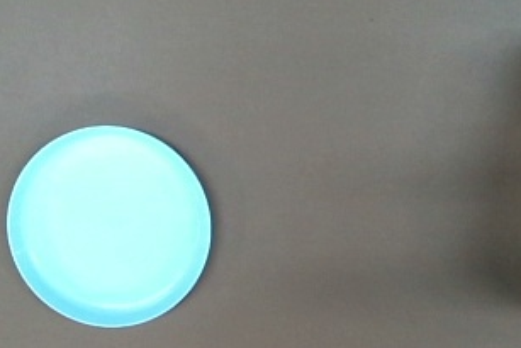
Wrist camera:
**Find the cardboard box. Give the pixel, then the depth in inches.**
not visible

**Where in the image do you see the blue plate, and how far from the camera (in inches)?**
109,224, 24.1 in

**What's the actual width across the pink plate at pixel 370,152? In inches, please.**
no pink plate in view

